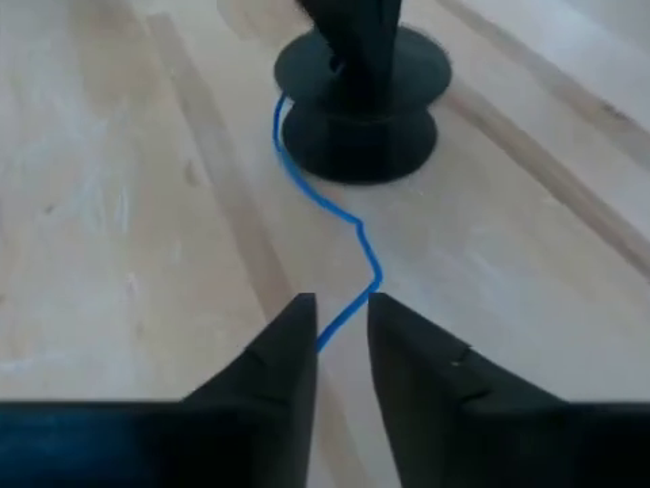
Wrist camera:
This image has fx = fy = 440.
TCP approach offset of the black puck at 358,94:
66mm
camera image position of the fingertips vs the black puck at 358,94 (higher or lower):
lower
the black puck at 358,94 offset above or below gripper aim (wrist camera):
up 51mm
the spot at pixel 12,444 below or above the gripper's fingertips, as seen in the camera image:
below
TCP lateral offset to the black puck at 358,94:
right 9mm
